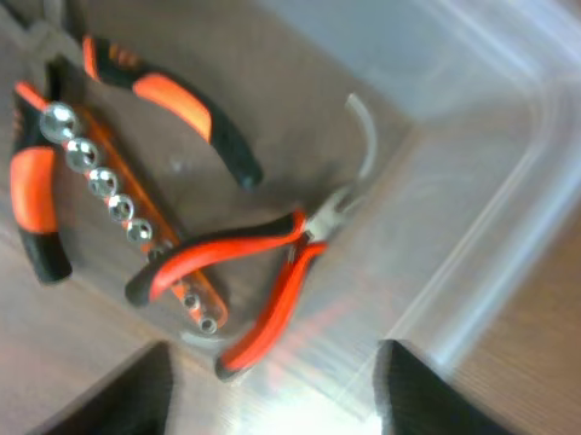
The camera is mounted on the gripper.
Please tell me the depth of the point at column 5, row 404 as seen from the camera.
about 20.5 cm
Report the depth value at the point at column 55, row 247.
about 18.0 cm
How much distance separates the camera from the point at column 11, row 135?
about 18.1 cm
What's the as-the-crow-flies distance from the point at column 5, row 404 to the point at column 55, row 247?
about 10.1 cm
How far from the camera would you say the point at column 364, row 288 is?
about 20.2 cm
